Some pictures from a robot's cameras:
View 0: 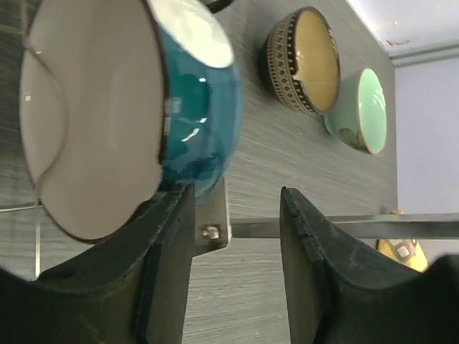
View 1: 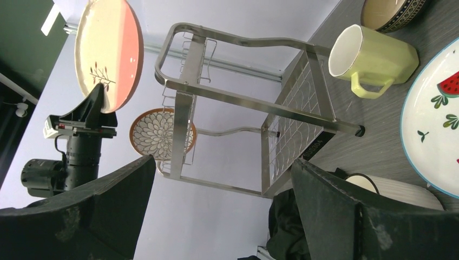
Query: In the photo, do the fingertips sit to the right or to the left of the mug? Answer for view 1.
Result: left
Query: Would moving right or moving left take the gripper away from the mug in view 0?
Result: left
